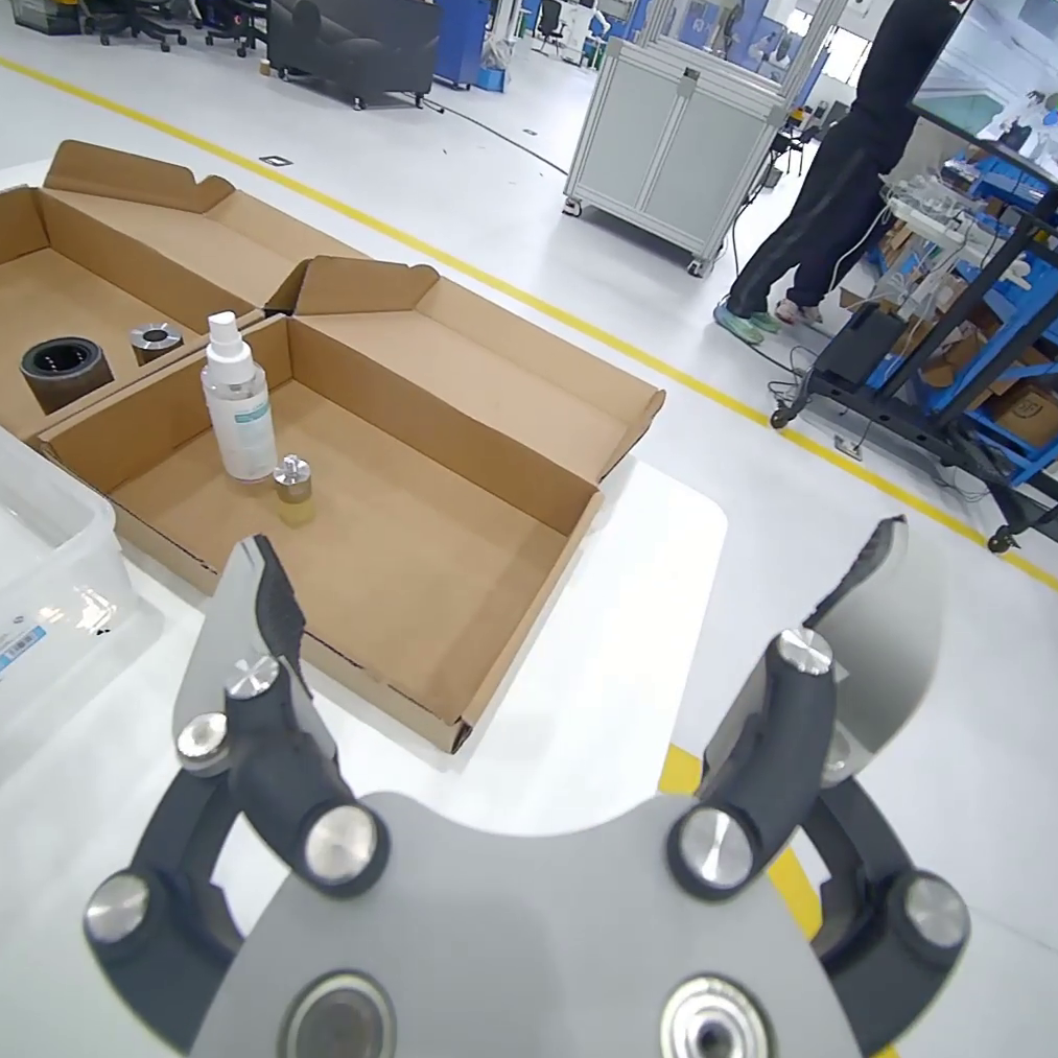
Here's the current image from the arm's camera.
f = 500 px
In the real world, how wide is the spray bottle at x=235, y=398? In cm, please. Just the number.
4.1
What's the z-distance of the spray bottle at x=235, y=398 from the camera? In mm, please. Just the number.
338
